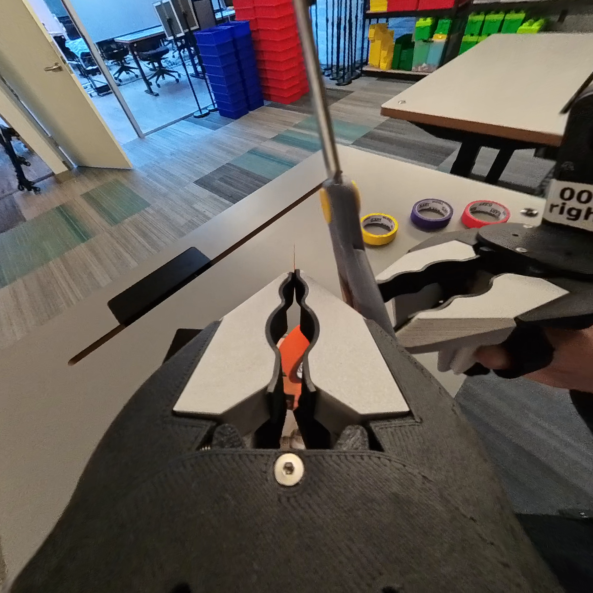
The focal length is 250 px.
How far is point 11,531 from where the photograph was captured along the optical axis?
364mm

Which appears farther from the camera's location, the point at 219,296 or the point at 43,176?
the point at 43,176

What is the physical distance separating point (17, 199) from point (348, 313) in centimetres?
426.9

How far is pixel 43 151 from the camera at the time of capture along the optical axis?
2670 mm

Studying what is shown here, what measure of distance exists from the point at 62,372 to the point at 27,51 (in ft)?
10.88

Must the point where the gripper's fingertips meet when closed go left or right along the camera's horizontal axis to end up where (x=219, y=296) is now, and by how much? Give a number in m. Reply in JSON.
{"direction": "left", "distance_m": 0.180}

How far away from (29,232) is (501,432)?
12.262ft

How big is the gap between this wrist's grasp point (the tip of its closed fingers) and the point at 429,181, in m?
0.80

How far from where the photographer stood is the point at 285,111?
339.2 centimetres

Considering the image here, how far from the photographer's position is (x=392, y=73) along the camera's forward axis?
11.581 feet

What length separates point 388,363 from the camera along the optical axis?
0.255ft

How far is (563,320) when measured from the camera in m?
0.12

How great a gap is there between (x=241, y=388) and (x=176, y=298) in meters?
0.59

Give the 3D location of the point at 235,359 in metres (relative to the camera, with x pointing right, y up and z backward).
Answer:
(-0.020, -0.020, -0.080)

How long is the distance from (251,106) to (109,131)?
188.0 centimetres

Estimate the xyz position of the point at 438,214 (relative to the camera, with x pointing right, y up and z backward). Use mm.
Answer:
(376, 217, -658)

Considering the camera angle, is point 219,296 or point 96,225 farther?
point 96,225

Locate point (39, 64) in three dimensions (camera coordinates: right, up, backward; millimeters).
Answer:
(-2260, 2040, -2187)

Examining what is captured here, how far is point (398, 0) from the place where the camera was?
9.831ft

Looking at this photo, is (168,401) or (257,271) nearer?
(168,401)

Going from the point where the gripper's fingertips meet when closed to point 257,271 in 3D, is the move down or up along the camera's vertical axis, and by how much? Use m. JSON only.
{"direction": "up", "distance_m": 0.048}

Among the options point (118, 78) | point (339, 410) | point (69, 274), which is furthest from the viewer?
point (118, 78)

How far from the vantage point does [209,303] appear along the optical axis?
22.62 inches

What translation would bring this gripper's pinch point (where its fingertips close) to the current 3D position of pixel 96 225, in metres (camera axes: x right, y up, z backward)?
(-1.807, 0.625, -2.093)

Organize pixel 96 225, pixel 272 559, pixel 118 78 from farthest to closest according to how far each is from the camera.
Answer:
1. pixel 118 78
2. pixel 96 225
3. pixel 272 559

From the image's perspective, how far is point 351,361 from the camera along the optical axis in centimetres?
7.9

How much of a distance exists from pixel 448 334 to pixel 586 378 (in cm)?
13.3
